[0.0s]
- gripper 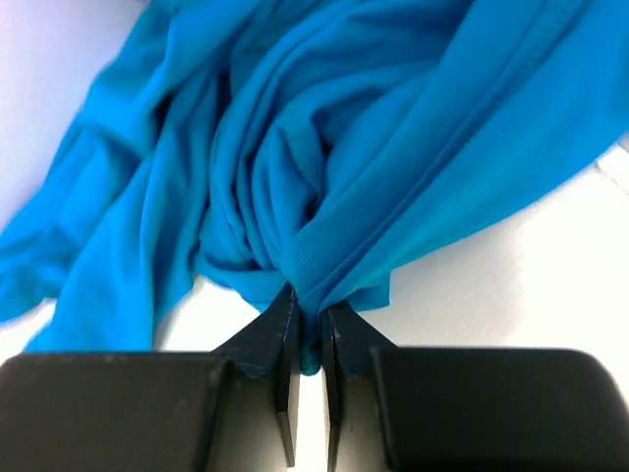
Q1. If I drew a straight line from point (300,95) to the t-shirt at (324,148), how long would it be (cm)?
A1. 2 cm.

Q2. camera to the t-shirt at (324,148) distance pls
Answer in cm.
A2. 14 cm.

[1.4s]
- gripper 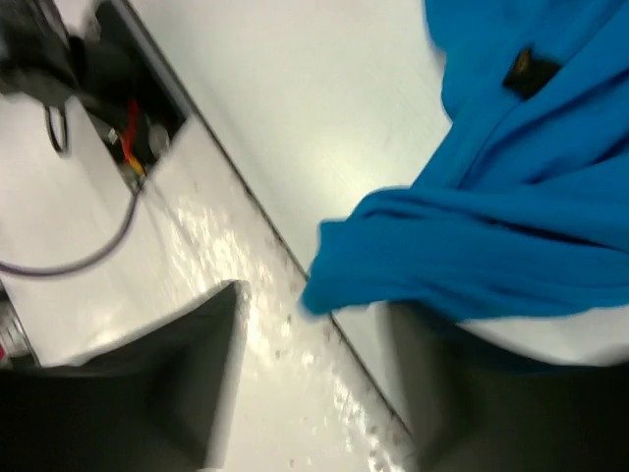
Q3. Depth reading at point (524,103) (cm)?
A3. 16 cm.

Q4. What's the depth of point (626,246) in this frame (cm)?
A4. 12 cm.

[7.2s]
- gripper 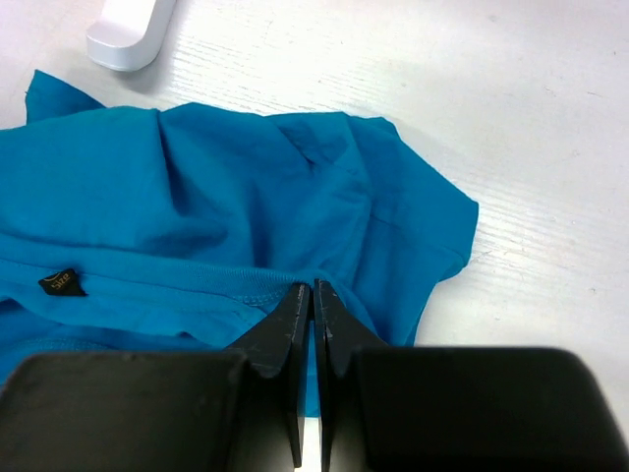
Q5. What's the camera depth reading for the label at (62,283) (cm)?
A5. 17 cm.

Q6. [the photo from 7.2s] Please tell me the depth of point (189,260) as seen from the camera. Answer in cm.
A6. 16 cm.

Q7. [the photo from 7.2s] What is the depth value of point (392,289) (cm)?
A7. 20 cm.

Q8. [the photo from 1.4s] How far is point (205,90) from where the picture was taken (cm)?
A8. 36 cm.

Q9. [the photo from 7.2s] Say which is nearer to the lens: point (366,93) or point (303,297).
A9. Point (303,297).

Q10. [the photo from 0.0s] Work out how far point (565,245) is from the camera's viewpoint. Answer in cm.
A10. 14 cm.

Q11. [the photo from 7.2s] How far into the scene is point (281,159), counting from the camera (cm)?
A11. 20 cm.

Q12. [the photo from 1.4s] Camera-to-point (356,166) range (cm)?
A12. 29 cm.

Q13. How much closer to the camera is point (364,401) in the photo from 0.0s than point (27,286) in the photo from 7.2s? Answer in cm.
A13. 13 cm.

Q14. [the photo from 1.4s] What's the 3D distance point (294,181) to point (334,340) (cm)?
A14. 13 cm.

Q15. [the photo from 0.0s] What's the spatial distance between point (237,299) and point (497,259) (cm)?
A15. 11 cm.

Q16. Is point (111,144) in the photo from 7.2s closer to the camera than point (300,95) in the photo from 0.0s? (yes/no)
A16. No.

